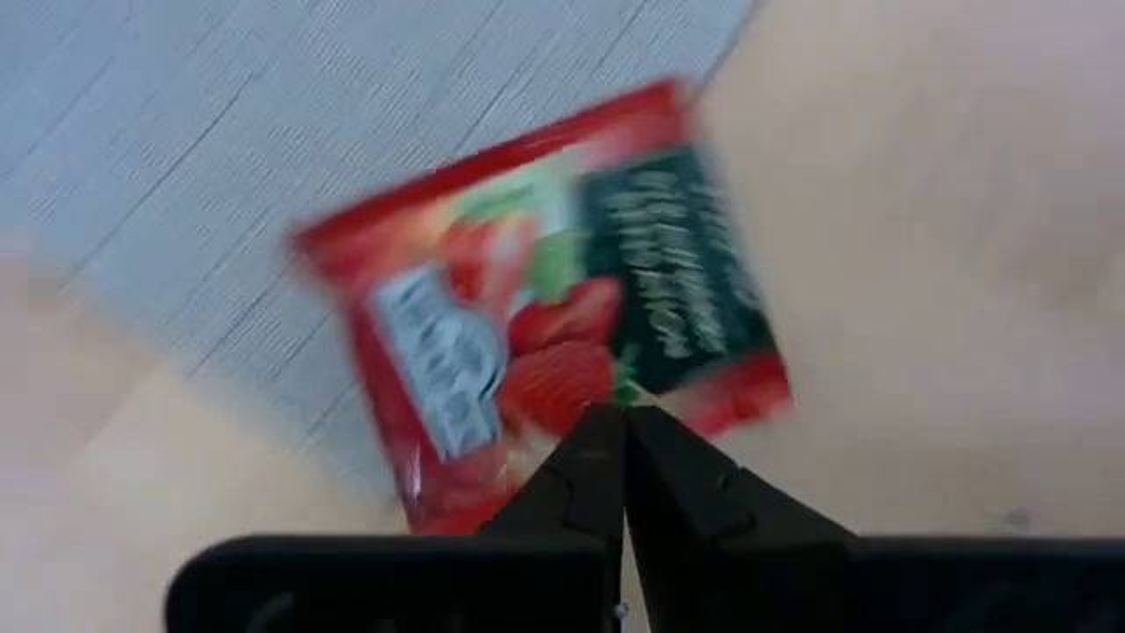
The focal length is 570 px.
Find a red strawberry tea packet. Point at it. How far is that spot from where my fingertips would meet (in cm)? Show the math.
Where the fingertips would meet: at (621, 414), depth ≈ 10.9 cm
Red strawberry tea packet: at (537, 280), depth ≈ 10.4 cm
Forward = object depth − fingertip depth = 10.4 − 10.9 = -0.5 cm
Right of the fingertips ≈ -1.6 cm
Down from the fingertips ≈ -2.5 cm
Distance = √(forward² + right² + down²) = √((-0.5)² + (-1.6)² + (-2.5)²) = 3.0 cm
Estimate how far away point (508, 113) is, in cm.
10.6
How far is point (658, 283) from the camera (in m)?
0.105
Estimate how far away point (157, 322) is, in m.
0.103
